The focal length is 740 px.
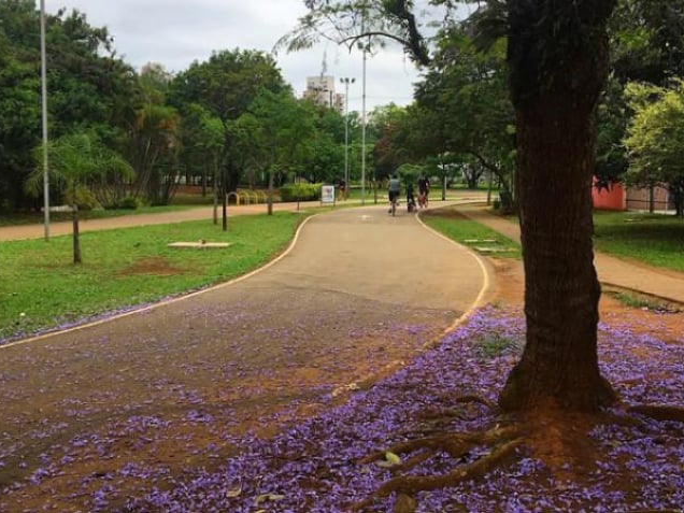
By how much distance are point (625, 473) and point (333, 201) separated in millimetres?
36753

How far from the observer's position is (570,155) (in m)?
4.13

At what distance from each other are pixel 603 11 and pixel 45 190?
17.8 metres

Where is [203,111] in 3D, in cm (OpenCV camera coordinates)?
(-754, -793, 4089)

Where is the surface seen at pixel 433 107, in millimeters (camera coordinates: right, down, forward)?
(3737, -6074, 30181)

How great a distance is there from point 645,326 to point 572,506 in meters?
5.74

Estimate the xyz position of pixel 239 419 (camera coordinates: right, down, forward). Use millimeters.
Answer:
(-698, 1112, 5086)

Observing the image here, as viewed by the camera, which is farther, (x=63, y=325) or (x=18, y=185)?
(x=18, y=185)

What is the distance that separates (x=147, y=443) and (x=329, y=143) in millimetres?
55909

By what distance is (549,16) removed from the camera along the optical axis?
12.6ft

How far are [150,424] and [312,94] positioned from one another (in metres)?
36.3

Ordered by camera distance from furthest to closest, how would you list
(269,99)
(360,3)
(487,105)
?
(269,99), (487,105), (360,3)

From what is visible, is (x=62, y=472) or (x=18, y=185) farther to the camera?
(x=18, y=185)

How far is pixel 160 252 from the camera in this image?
676 inches

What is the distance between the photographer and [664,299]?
34.6ft

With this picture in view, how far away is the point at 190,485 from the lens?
3912mm

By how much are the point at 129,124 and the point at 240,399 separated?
33.4 metres

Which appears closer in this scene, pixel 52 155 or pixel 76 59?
pixel 52 155

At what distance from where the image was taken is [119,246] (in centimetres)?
1839

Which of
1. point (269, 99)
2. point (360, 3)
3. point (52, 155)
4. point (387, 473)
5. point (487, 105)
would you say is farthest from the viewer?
point (269, 99)

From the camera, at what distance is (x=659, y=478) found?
369cm

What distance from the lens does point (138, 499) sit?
3767mm

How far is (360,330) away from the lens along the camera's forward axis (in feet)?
27.8
